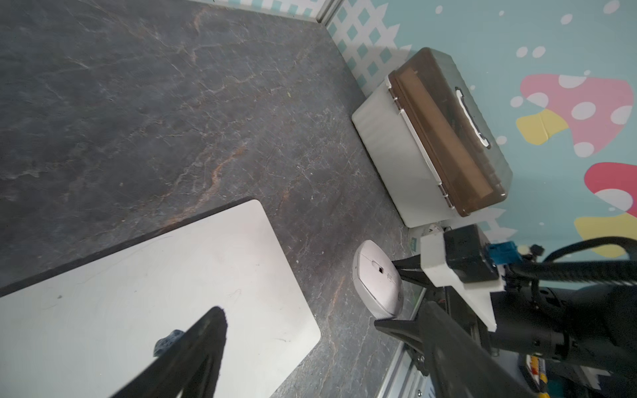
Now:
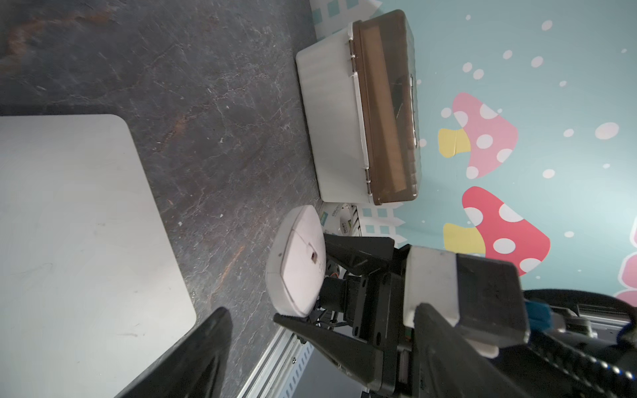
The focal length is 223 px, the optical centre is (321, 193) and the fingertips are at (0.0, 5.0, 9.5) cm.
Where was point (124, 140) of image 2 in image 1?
[260, 213]
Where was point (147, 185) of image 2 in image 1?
[275, 237]
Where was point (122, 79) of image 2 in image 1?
[254, 178]
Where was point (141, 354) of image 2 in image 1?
[290, 356]
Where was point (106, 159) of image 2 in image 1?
[254, 225]
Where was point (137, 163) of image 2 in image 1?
[269, 225]
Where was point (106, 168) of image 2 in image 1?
[255, 230]
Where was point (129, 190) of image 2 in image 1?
[267, 243]
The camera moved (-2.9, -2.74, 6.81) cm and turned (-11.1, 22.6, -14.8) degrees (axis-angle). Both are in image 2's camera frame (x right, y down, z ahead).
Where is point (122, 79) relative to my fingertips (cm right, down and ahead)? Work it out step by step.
Match in image 1: (254, 178)
Lens distortion: small
Corrected for the turn = (254, 178) rotated by (11.1, -22.6, 14.8) degrees = (148, 89)
Disparity in x = 148 − 122 = 26 px
Pixels from centre = 148 − 321 = -173 px
Depth = (focal length × move right − pixels from centre × move ahead) / disparity = (223 × (-2.9) − (-173) × 6.81) / 26 = (-646.7 − (-1178.13)) / 26 = 531.43 / 26 = 20.4 cm
Right of the camera ≈ -18.3 cm
Down from the camera ≈ -9.8 cm
Offset = (right, down, depth) − fingertips = (-18.3, -9.8, 20.4) − (0.0, 5.0, 9.5) = (-18.3, -14.8, 10.9) cm
Between the fingers? no
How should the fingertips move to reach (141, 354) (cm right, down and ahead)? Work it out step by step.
Match in image 1: (290, 356)
Lens distortion: small
Corrected for the turn = (290, 356) rotated by (11.1, -22.6, 14.8) degrees = (160, 294)
Disparity in y = 294 − 354 = -60 px
Pixels from centre = 294 − 193 = 101 px
Depth = (focal length × move down − pixels from centre × move ahead) / disparity = (223 × (-2.74) − 101 × 6.81) / (-60) = (-611.02 − 687.81) / (-60) = -1298.83 / (-60) = 21.6 cm
Right of the camera ≈ -17.5 cm
Down from the camera ≈ 14.6 cm
Offset = (right, down, depth) − fingertips = (-17.5, 14.6, 21.6) − (0.0, 5.0, 9.5) = (-17.5, 9.6, 12.1) cm
Between the fingers? no
